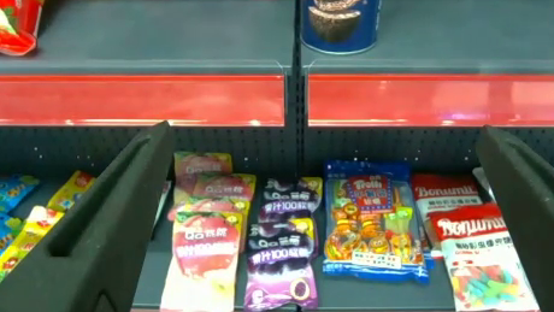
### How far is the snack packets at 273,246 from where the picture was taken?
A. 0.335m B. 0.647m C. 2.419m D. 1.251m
B

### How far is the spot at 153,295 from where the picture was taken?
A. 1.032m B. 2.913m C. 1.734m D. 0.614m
D

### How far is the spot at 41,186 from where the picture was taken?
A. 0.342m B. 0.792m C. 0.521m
B

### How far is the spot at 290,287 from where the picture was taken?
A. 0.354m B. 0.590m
B

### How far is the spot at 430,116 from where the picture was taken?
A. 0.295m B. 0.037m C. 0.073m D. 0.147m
A

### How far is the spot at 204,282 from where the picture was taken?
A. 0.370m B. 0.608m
B

